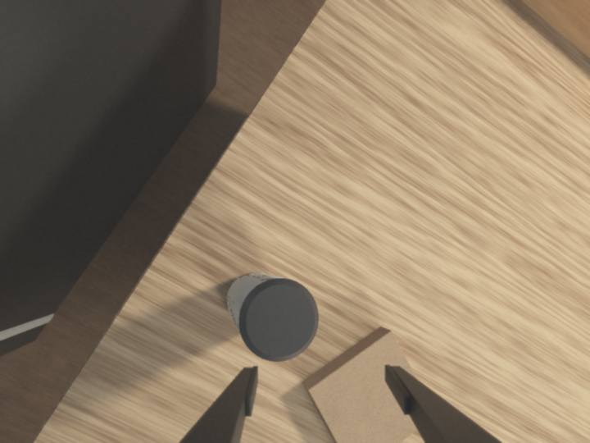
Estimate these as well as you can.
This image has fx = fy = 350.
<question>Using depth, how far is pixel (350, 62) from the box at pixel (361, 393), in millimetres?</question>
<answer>364</answer>
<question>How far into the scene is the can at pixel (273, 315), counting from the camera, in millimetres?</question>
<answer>219</answer>
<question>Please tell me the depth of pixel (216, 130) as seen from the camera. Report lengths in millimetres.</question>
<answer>1210</answer>
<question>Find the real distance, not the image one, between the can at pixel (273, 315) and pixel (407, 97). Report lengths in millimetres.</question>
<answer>332</answer>
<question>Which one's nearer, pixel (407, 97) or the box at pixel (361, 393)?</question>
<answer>box at pixel (361, 393)</answer>
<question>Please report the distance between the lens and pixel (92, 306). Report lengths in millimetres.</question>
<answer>1051</answer>
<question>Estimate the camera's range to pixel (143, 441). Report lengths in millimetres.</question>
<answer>310</answer>
